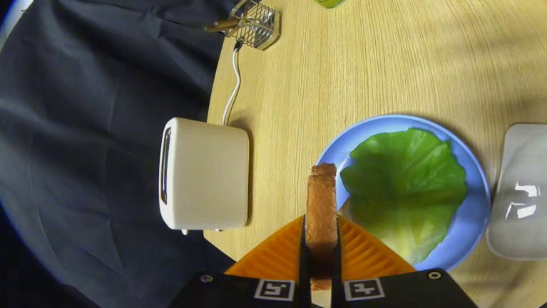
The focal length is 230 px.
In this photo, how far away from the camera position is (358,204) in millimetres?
250

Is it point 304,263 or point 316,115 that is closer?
point 304,263

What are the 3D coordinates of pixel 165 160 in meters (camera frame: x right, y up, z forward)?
(-0.230, -0.021, 0.458)

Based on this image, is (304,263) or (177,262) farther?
(177,262)

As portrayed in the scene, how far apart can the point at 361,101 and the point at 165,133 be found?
1.295 feet

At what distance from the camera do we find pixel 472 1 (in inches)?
5.47

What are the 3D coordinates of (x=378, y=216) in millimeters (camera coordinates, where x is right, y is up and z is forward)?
(109, -81, 228)

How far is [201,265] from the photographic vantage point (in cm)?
89.9

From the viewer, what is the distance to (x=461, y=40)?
0.549 feet

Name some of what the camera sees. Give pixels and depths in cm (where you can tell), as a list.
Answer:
- white cord (228, 108)
- small wire rack (253, 23)
- broad green leaf (406, 187): 20.5 cm
- toasted slice (321, 207): 11.9 cm

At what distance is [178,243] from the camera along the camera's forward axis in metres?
0.878

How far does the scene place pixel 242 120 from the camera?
1.792 ft

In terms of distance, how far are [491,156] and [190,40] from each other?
1201 millimetres

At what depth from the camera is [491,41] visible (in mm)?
135

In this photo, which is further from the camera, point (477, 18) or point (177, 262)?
point (177, 262)

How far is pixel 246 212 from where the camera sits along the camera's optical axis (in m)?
0.469

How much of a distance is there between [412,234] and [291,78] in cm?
35.6

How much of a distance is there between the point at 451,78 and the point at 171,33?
114.9 cm
